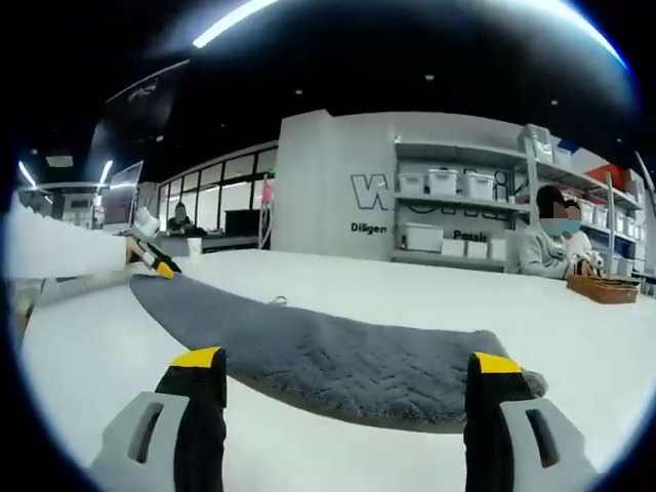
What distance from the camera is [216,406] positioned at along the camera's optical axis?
67 millimetres

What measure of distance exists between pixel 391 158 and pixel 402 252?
1287 mm

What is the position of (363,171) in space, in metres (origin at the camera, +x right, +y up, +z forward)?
(0.303, 1.094, 2.660)

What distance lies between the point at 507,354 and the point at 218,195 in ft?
17.12

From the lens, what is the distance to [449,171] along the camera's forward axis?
170.9cm

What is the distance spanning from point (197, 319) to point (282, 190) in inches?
114.90

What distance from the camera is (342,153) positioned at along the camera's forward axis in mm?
2709

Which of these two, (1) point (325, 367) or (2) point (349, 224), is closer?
(1) point (325, 367)

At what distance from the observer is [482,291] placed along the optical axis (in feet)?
1.65

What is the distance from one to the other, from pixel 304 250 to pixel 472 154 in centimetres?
241.5

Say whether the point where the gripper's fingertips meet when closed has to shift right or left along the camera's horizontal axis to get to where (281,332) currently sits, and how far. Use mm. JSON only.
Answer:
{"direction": "left", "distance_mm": 86}

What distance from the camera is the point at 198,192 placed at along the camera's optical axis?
4496 millimetres

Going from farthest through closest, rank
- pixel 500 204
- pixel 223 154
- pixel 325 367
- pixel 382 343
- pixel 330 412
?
pixel 223 154 → pixel 500 204 → pixel 382 343 → pixel 325 367 → pixel 330 412

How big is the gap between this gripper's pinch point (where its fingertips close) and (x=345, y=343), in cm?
12.4

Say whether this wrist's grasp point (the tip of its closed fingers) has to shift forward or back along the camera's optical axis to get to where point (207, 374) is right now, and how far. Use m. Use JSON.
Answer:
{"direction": "back", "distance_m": 0.055}

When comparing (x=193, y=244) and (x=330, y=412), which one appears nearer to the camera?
(x=330, y=412)

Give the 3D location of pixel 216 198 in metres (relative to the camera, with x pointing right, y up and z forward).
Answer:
(-2.810, 1.322, 4.272)

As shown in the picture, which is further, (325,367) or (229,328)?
(229,328)

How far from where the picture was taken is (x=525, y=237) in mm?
956

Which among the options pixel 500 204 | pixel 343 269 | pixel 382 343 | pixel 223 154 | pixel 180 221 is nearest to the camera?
pixel 382 343

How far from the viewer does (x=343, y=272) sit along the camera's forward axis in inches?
27.95

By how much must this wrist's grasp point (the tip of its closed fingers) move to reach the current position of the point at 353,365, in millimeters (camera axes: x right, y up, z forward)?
(2, -54, 70)

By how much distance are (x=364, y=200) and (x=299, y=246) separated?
1065 millimetres

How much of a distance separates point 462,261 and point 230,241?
2.71 meters

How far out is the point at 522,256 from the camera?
972 millimetres

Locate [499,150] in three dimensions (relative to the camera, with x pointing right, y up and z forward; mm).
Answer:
(1601, 1064, 1548)

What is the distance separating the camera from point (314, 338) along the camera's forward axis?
0.25m
